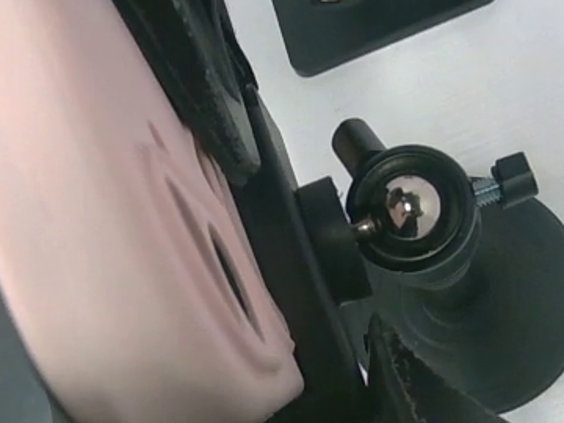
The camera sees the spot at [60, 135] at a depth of 4.5 centimetres.
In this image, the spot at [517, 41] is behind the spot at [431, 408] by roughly 21.7 centimetres.
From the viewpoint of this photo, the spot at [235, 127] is 10.1 centimetres away.
